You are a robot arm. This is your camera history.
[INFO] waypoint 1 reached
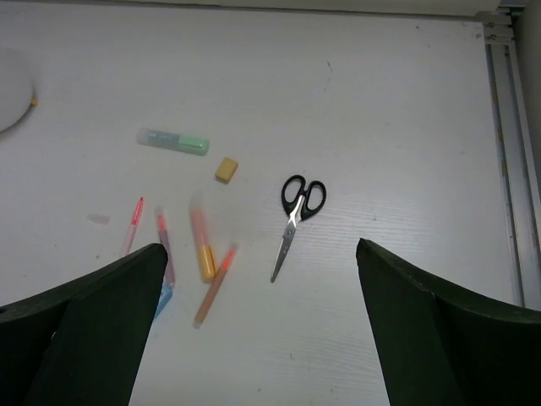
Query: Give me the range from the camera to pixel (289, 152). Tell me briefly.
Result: It's 0.516 m away.
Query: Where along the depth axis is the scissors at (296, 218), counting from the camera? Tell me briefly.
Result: 0.475 m.
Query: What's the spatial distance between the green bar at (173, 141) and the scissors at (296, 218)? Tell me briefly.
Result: That's roughly 0.227 m.
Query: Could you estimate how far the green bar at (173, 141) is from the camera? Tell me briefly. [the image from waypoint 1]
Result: Looks like 0.520 m.
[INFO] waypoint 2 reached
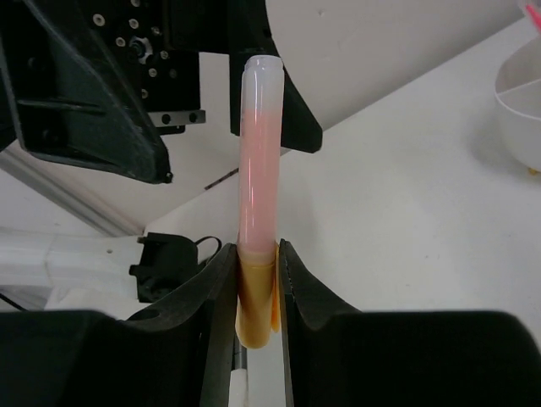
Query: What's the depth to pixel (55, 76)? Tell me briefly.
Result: Around 0.143 m.
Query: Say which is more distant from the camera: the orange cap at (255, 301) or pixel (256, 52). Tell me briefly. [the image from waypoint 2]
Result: Pixel (256, 52) sits farther back.
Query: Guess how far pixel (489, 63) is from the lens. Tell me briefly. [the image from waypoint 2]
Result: Roughly 0.489 m.
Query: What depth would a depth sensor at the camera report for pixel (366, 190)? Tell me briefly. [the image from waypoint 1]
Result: Close to 0.487 m.
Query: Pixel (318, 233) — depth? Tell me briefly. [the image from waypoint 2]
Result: Pixel (318, 233) sits about 0.475 m away.
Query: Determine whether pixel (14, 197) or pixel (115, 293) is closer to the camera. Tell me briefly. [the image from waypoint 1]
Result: That's pixel (115, 293).
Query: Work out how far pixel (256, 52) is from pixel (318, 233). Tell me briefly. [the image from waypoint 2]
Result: 0.316 m
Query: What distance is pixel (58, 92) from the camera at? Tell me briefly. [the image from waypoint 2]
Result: The camera is 0.145 m from pixel (58, 92).
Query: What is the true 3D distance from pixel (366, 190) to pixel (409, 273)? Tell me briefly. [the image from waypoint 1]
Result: 0.401 m
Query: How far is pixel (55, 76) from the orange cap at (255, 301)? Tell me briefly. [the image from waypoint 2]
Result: approx 0.129 m
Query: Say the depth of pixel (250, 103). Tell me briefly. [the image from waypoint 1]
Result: Roughly 0.552 m from the viewpoint.
